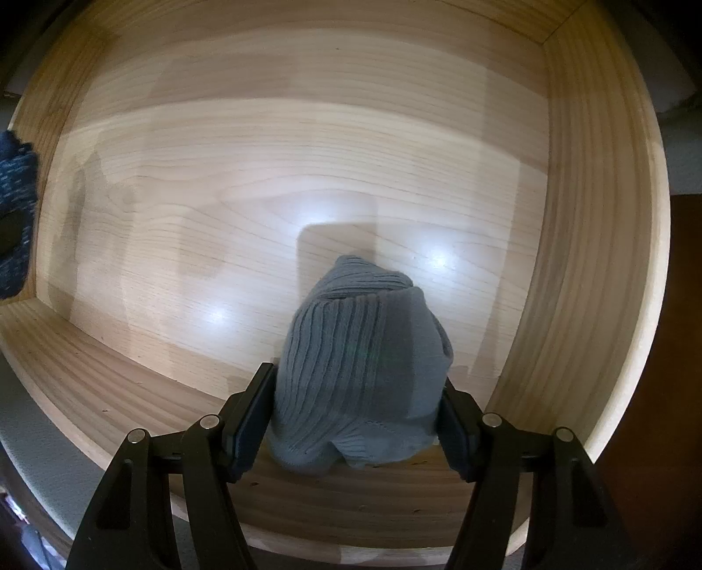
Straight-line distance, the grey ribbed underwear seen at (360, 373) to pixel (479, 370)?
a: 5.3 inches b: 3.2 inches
b
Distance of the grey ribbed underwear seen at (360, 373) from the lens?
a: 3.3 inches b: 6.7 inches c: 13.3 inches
a
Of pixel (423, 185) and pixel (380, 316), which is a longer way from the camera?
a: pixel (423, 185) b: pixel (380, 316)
a
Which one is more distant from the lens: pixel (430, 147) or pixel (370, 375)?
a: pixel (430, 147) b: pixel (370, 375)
a
